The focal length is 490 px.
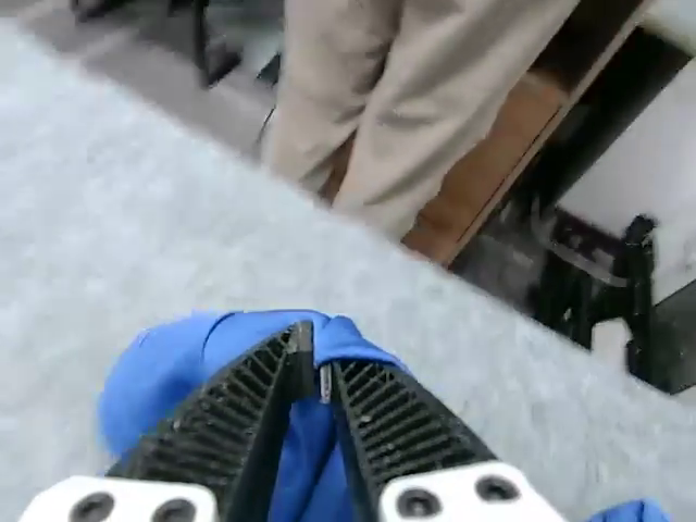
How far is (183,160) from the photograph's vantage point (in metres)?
0.37

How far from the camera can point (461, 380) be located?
0.30 m

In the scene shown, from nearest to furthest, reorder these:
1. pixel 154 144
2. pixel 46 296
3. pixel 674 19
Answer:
pixel 46 296, pixel 154 144, pixel 674 19

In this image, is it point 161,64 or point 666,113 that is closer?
point 666,113

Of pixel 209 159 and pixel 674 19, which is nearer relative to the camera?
pixel 209 159

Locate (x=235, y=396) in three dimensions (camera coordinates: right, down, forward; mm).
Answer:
(-20, 28, 99)

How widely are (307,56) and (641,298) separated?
3.040 ft

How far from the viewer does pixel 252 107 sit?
147.2 cm

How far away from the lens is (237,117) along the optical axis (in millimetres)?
1428

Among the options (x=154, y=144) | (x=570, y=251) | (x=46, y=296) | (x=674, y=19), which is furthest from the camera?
(x=570, y=251)

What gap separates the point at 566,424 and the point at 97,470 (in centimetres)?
25.7

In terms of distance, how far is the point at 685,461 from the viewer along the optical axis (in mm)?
297

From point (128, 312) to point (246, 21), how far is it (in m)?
1.73

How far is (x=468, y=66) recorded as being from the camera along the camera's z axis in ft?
2.01

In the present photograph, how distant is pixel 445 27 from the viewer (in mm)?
570

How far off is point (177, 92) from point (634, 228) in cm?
130.7

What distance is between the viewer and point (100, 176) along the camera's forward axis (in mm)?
348

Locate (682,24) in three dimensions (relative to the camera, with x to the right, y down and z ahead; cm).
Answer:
(62.9, -41.7, 88.9)

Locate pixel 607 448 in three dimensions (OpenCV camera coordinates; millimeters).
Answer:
(160, 114, 292)

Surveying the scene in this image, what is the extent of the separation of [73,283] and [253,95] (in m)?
1.32

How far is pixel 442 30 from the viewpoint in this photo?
0.57 m

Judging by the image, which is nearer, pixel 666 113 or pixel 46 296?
pixel 46 296

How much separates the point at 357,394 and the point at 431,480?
30mm
